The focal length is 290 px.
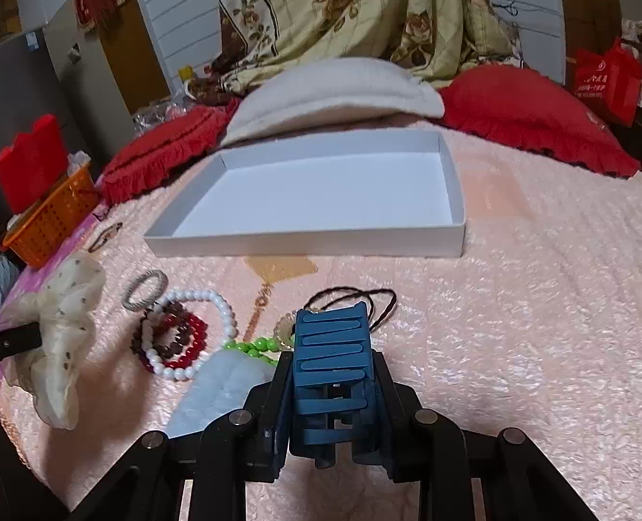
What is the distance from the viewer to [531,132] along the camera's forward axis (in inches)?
12.88

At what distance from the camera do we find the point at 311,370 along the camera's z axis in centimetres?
10.0

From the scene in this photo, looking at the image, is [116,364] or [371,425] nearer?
[371,425]

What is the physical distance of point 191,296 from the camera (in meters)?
0.25

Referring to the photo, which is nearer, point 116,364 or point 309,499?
point 309,499

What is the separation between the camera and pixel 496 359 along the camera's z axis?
0.501 ft

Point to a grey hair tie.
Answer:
(144, 289)

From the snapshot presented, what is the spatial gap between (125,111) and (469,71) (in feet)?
5.43

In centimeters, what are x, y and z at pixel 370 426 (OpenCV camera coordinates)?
(1.6, 5.2, 8.2)

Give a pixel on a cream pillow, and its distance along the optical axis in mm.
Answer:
(333,91), 432 mm

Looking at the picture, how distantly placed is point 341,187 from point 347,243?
0.11m

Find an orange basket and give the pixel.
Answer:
(51, 215)

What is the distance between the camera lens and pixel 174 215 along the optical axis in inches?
13.78

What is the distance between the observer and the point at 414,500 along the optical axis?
0.11m

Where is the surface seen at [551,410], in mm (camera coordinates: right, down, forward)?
(137, 85, 117)

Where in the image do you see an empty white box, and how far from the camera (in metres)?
[309, 196], 0.326 metres

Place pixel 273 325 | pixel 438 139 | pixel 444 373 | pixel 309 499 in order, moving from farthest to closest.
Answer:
pixel 438 139
pixel 273 325
pixel 444 373
pixel 309 499

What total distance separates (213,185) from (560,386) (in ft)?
1.55

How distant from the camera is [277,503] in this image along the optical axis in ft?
0.39

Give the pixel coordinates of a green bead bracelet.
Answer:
(252,346)

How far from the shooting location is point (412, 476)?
2.20 inches

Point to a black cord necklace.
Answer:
(394, 300)

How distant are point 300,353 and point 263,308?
0.12 metres
